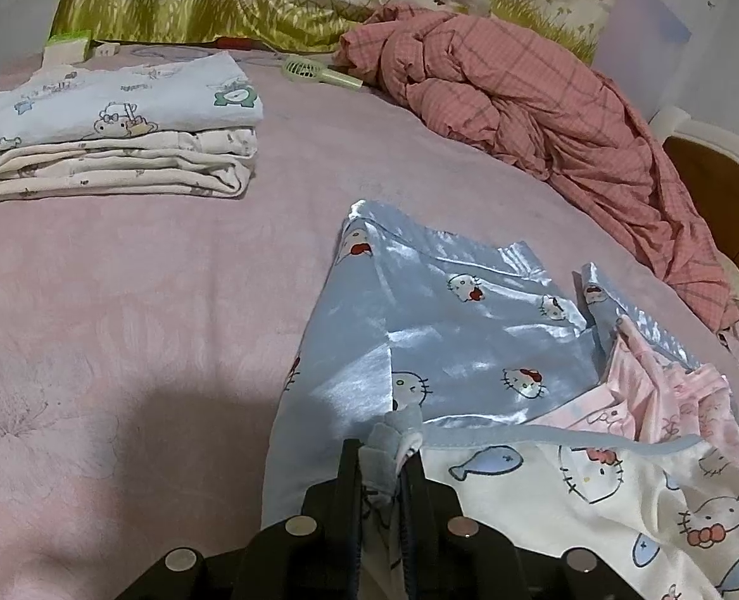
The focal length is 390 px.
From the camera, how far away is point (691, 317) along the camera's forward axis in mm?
500

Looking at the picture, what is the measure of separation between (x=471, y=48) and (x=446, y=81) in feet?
0.295

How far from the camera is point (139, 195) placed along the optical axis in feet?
0.736

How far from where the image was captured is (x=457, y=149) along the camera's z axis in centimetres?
61.2

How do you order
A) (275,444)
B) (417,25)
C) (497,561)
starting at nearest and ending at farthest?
(497,561)
(275,444)
(417,25)

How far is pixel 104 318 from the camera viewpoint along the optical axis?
5.79 inches

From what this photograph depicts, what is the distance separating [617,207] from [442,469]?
72.7 centimetres

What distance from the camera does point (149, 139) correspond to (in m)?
0.221

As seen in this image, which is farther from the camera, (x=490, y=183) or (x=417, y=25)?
(x=417, y=25)

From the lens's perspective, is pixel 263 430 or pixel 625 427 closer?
pixel 263 430

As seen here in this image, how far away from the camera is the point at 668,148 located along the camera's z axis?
1.025 meters

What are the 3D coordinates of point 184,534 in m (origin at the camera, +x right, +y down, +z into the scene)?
(-0.060, 0.073, 0.097)

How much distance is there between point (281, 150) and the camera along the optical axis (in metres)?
0.347

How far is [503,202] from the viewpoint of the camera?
466 mm

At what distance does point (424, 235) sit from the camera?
11.09 inches

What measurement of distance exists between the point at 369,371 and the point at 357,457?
0.053m

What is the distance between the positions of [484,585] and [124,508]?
0.365 ft

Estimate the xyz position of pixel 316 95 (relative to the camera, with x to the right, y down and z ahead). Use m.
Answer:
(-0.086, -0.336, 0.571)

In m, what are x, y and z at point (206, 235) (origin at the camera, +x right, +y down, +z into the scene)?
(-0.096, -0.040, 0.215)

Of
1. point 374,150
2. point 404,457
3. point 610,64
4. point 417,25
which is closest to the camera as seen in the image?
point 404,457

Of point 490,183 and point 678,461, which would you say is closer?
point 678,461

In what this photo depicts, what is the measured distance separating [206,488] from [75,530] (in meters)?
0.051

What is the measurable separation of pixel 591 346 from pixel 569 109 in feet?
2.046
